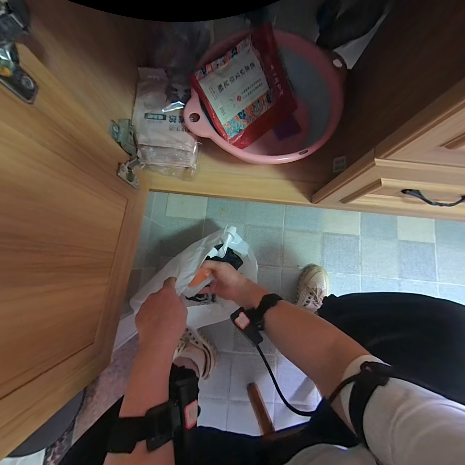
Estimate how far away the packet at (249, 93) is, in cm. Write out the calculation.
Edge pixels: (206, 114), (281, 60)
Physical span ≈ 18.3 cm
Span in pixels = sqrt((281 - 206)^2 + (114 - 60)^2) = 92 px
Focal length ≈ 200 px
Distance from the camera = focal length * physical span / span in pixels = 200 * 18.3 / 92 = 39.8 cm
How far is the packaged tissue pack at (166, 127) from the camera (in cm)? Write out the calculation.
Edge pixels: (152, 67), (171, 176)
Physical span ≈ 21.8 cm
Span in pixels = sqrt((171 - 152)^2 + (176 - 67)^2) = 111 px
Distance from the camera = focal length * physical span / span in pixels = 200 * 21.8 / 111 = 39.3 cm
